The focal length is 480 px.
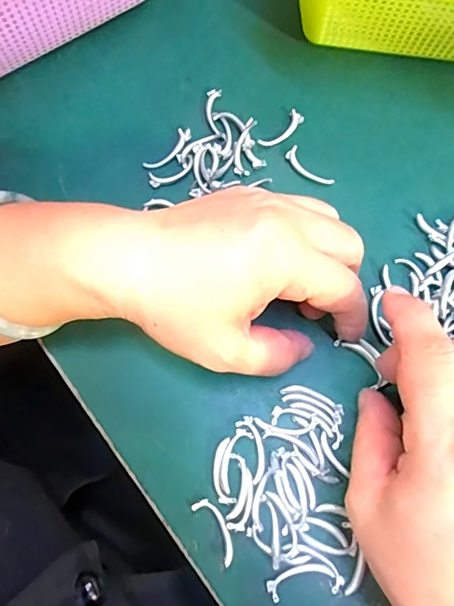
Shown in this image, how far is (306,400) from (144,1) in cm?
26.6

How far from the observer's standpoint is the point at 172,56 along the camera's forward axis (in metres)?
0.299

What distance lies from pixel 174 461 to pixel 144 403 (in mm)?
32

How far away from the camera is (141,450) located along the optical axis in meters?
0.234

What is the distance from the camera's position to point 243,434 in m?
0.234

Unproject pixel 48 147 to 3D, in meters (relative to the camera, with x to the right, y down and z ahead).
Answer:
(-0.103, -0.090, 0.280)

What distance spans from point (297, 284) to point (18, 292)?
0.116 m

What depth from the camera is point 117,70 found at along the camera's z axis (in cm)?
29.1

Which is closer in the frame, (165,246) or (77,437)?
(165,246)

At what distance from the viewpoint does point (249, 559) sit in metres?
0.220

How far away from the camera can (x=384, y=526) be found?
17.6 centimetres

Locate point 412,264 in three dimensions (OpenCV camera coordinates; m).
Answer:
(0.098, -0.020, 0.256)

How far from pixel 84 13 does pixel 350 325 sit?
0.767ft

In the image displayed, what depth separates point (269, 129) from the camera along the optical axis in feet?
0.920

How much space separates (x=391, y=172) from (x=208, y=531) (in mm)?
212

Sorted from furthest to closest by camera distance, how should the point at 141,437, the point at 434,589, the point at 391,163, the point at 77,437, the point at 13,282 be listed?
the point at 77,437 > the point at 391,163 > the point at 141,437 > the point at 13,282 > the point at 434,589

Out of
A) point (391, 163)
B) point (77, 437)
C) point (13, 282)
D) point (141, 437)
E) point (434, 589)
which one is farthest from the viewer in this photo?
point (77, 437)

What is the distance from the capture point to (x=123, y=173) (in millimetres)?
275

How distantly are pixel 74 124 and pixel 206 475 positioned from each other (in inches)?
8.15

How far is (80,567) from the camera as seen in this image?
0.565 ft

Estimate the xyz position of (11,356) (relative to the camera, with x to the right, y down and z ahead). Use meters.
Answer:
(-0.162, 0.041, 0.364)

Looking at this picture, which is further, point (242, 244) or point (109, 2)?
point (109, 2)
